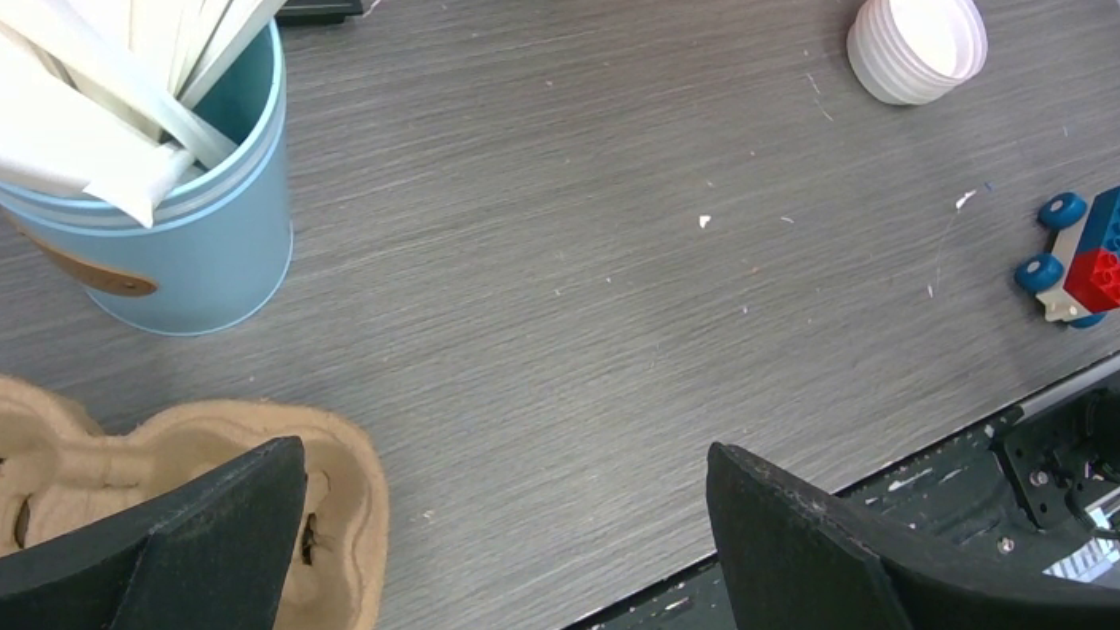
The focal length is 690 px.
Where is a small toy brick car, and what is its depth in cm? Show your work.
Pixel: (1074, 277)
Endpoints: (1057, 320), (1108, 190)
Apparent size = √((1108 − 1057)² + (320 − 190)²) = 140 px
Physical size ≈ 10.7 cm
Depth = focal length × physical size / apparent size = 690 × 10.7 / 140 = 52.7 cm
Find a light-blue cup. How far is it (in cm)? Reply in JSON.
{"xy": [180, 277], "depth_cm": 26.0}
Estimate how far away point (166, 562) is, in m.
0.089
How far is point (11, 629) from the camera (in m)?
0.062
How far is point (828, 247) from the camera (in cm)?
46.9
